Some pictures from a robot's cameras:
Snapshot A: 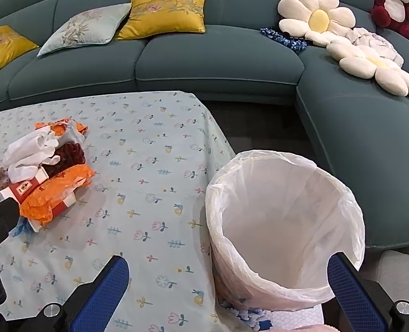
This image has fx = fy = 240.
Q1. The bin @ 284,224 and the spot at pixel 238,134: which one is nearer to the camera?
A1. the bin @ 284,224

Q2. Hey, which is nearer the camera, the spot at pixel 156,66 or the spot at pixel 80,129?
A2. the spot at pixel 80,129

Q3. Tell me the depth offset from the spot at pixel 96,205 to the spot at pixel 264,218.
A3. ~13.8 centimetres

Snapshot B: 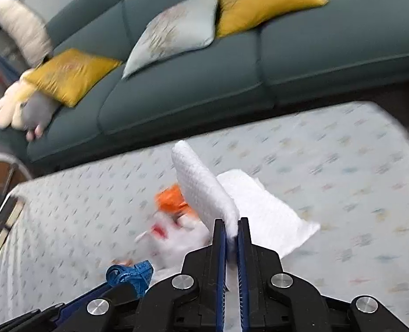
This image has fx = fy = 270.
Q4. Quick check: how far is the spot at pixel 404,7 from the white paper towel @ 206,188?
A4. ~93.9 centimetres

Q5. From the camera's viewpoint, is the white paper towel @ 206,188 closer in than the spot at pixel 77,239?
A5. yes

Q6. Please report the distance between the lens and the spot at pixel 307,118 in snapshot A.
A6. ~82.4 centimetres

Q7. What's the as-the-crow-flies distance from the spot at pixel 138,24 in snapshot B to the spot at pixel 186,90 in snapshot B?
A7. ~72.9 centimetres

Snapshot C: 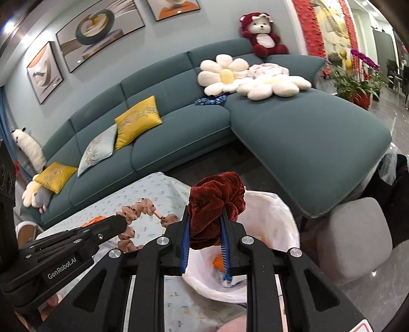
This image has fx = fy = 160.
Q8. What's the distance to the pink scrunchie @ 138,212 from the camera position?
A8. ~15.9 centimetres

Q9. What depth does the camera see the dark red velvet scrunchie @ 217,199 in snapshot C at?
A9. ~11.0 centimetres

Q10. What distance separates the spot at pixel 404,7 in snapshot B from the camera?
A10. ~59.1 centimetres

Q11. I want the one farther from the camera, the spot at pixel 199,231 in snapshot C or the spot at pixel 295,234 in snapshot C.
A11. the spot at pixel 295,234 in snapshot C

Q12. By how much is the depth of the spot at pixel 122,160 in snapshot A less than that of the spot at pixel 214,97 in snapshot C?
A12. 75.0 centimetres

